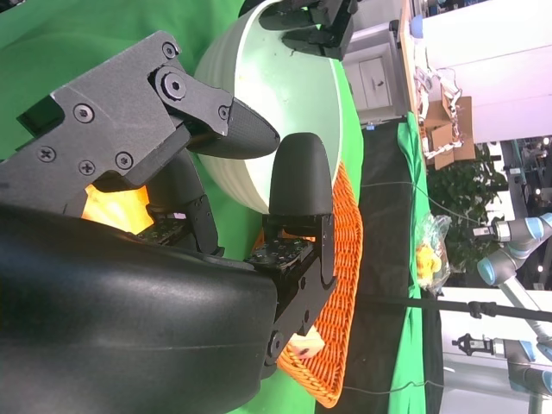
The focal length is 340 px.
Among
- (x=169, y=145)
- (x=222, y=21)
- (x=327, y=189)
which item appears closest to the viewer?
(x=169, y=145)

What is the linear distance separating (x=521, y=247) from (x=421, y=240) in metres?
0.435

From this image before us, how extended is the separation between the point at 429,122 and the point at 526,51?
0.665m

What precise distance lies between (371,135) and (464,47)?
1.272 metres

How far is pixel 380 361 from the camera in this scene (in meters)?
0.851

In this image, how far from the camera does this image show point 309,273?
0.369 ft

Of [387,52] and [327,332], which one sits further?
[387,52]

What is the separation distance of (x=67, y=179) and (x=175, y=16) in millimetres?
325

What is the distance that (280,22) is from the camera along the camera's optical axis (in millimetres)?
306

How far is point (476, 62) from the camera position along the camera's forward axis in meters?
2.109

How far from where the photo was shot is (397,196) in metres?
1.140

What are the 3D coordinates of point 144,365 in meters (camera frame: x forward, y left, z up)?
(0.059, 0.024, -0.028)

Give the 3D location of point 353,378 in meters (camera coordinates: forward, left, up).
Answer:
(0.846, -0.185, -0.437)

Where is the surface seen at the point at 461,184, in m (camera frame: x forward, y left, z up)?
(4.195, -2.276, 0.277)

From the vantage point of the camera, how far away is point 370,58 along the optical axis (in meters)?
2.054

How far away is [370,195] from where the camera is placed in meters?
1.177

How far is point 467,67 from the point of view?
7.022 ft

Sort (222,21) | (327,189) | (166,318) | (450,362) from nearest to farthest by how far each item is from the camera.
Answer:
(166,318) < (327,189) < (222,21) < (450,362)

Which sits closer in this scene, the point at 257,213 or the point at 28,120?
the point at 28,120

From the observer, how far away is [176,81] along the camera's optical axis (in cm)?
8.6

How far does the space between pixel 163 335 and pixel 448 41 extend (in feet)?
8.211

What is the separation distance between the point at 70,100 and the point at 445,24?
2.462 meters

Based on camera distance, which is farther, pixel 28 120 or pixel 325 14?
pixel 325 14
